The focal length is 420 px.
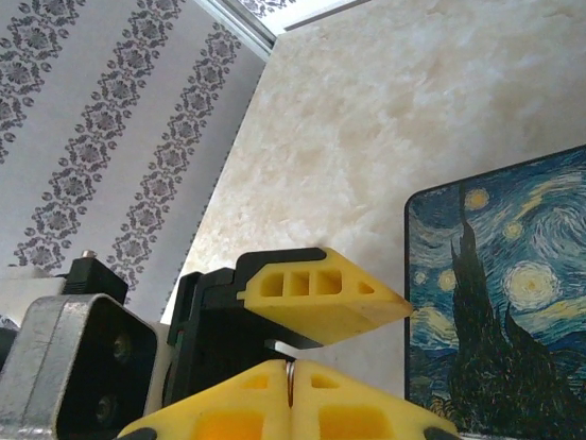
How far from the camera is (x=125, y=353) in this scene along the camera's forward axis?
0.14 metres

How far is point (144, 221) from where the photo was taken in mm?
746

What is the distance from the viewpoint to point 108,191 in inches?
27.63

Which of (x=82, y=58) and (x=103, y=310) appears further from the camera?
(x=82, y=58)

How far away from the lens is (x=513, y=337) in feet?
0.84

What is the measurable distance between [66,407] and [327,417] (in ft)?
0.25

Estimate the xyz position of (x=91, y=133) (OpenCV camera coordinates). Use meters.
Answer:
(-0.329, -0.141, 0.674)

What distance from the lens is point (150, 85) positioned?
728 millimetres

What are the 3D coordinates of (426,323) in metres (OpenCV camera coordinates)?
(0.094, 0.073, 0.296)

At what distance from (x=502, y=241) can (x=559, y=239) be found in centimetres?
3.4

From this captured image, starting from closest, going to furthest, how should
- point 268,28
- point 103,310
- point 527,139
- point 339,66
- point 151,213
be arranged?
1. point 103,310
2. point 527,139
3. point 339,66
4. point 151,213
5. point 268,28

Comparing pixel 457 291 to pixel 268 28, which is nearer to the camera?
pixel 457 291

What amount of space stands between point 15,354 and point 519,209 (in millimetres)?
288

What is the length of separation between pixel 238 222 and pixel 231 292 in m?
0.50

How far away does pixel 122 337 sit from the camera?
0.14 metres

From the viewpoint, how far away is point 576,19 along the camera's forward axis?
0.40 metres

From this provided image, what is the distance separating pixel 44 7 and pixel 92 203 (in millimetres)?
300

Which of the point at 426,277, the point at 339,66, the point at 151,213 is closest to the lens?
the point at 426,277

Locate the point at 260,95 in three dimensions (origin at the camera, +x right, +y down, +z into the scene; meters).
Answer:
(-0.060, -0.230, 0.772)

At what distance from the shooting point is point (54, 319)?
0.388 feet

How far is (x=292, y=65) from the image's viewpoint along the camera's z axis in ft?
2.40

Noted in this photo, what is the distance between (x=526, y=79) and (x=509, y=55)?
0.04 meters

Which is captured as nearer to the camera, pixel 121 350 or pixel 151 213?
pixel 121 350
